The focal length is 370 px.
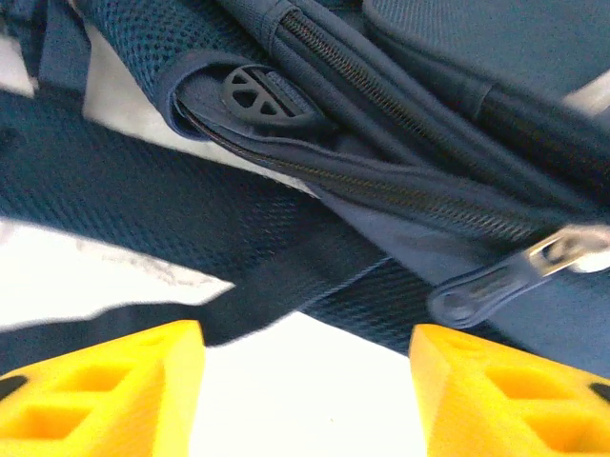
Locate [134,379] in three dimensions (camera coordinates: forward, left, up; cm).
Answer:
(6.5, 3.0, -2.7)

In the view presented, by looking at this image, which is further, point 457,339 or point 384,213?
point 384,213

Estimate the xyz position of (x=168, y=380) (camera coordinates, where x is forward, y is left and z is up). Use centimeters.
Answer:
(7.4, 2.7, -3.1)

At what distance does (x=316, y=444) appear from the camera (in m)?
0.189

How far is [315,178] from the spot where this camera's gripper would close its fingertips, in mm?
59

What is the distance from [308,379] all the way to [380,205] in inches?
4.57

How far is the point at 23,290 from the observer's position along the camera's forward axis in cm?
15.3

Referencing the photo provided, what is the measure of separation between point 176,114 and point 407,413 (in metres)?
0.204

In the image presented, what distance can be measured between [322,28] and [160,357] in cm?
12.2

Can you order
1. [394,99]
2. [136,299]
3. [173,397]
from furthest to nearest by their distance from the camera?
[136,299]
[394,99]
[173,397]

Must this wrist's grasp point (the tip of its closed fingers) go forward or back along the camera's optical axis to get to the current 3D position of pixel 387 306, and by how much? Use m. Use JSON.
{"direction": "forward", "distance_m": 0.060}

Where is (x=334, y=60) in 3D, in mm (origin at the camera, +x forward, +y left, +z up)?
(135, -11, 60)

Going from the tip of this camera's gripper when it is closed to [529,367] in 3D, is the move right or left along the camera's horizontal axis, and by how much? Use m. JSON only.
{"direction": "right", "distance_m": 0.042}

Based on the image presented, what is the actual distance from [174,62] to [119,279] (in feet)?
0.324

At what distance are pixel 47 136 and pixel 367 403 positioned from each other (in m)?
0.213

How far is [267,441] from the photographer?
17.8 centimetres

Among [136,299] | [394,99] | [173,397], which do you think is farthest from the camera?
[136,299]

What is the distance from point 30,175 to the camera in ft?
0.529

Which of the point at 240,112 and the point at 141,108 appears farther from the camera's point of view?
the point at 141,108

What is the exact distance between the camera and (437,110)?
0.125 meters

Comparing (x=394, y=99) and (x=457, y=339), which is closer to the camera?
(x=457, y=339)

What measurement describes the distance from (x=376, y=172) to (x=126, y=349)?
8.8cm

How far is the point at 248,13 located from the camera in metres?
0.145

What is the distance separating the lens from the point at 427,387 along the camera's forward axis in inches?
3.34

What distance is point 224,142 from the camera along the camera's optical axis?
13.7 cm

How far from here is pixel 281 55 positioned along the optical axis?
144mm

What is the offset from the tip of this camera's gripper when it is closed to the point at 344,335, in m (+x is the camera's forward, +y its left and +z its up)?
(0.122, -0.023, -0.034)
